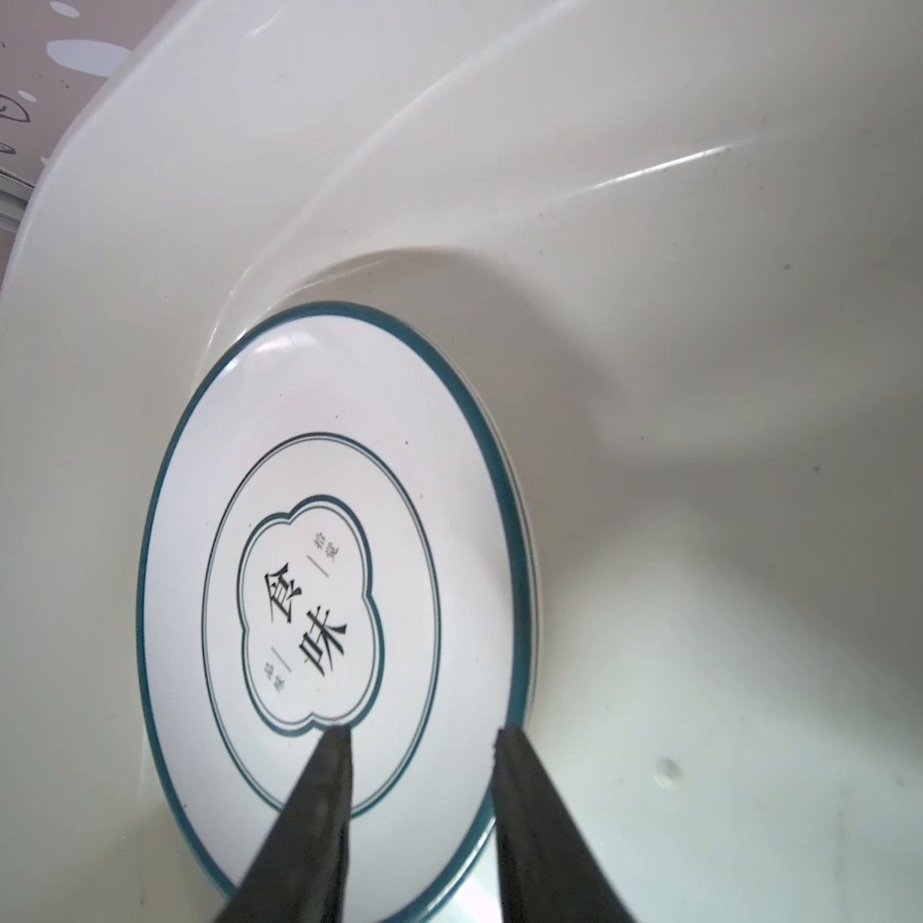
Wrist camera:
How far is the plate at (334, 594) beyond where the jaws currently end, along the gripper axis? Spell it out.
seven centimetres
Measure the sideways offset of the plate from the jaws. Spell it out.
left three centimetres
